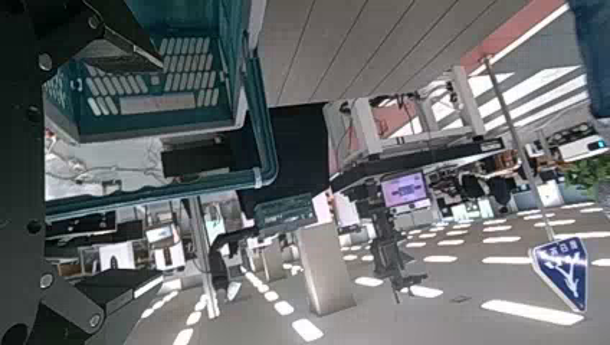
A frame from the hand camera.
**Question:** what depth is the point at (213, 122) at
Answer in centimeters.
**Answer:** Close to 41.4 centimeters.

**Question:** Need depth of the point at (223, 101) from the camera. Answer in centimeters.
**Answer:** 42.5 centimeters from the camera.

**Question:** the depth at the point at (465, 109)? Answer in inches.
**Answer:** Somewhere near 84.6 inches.

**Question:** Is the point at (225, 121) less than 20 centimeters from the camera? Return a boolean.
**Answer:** False

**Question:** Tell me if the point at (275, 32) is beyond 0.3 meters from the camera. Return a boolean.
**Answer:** True

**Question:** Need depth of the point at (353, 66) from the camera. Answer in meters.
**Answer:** 0.657 meters from the camera.

